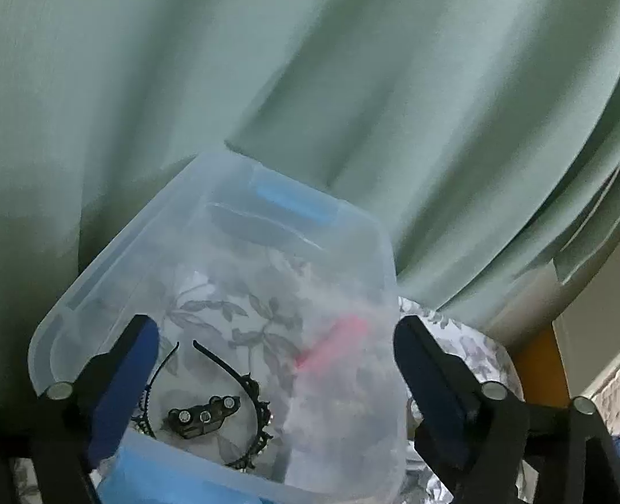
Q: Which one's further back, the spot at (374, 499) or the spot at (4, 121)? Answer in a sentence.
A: Between the spot at (374, 499) and the spot at (4, 121), the greater distance from the camera belongs to the spot at (4, 121).
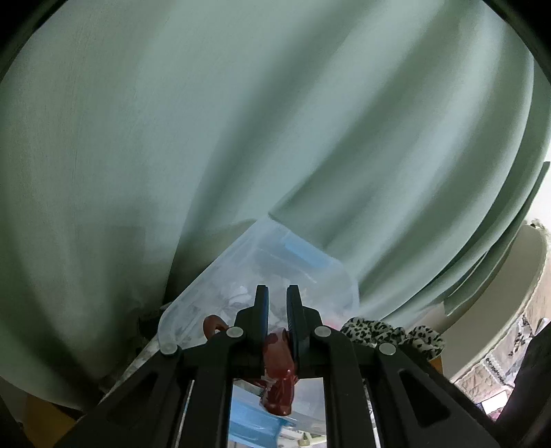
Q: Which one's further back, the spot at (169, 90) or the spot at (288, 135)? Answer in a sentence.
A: Between the spot at (169, 90) and the spot at (288, 135), the greater distance from the camera belongs to the spot at (288, 135).
